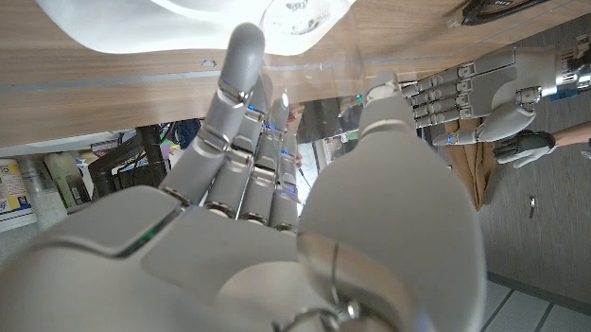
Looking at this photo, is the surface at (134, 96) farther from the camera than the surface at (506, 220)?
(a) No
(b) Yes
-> (a)
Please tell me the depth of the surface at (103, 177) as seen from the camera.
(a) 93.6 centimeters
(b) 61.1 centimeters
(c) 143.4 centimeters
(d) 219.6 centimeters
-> (b)
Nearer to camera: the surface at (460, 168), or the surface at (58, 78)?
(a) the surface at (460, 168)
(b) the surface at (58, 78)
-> (b)
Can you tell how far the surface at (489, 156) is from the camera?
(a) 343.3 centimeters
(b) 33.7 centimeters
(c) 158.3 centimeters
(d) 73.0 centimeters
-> (c)
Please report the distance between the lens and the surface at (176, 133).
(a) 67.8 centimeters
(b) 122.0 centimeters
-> (a)
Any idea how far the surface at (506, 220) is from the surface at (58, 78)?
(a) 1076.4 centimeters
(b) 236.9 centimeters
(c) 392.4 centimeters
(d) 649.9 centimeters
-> (b)
